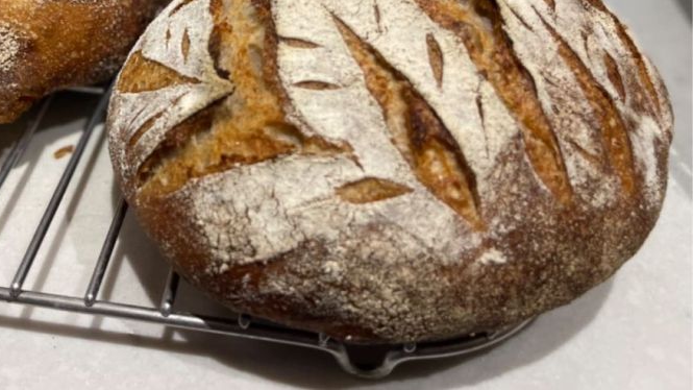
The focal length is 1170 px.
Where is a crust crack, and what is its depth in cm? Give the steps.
Pixel: (416, 130)
Endpoints: (330, 14), (483, 228)
Span in pixels = √((483 − 330)² + (228 − 14)²) = 263 px
True span ≈ 8.9 cm
Distance = focal length × true span / span in pixels = 1170 × 8.9 / 263 = 39.6 cm
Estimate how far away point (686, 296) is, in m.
0.457
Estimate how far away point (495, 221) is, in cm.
39.1
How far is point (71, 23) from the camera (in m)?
0.510
